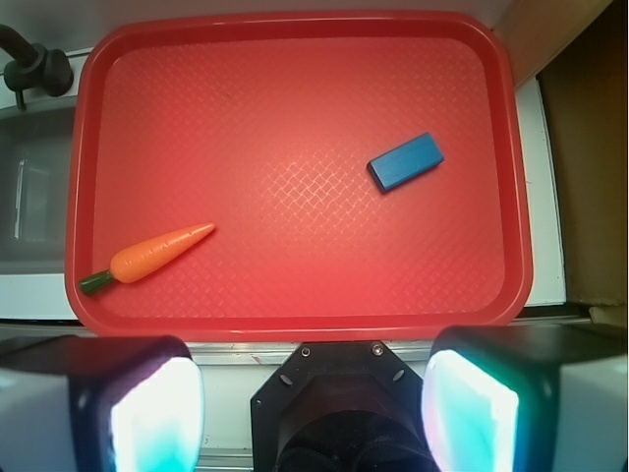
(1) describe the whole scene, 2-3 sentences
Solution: A red textured tray fills most of the view, with a carrot at its lower left and a blue rectangular block toward the upper right. A grey sink with a dark tap is partly visible on the left, and there are brown panels on the right. Black gripper parts with bright glowing areas show along the bottom.
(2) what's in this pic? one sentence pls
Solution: A red tray holding an orange carrot and a small blue block, seen from above with gripper parts along the bottom edge.
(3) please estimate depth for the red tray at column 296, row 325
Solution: 11.0 inches.
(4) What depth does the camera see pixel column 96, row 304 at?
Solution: 11.4 inches.
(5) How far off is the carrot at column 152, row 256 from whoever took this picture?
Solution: 11.0 inches.
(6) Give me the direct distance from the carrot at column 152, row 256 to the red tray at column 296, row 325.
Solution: 5.4 inches.
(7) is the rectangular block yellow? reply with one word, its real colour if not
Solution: Blue
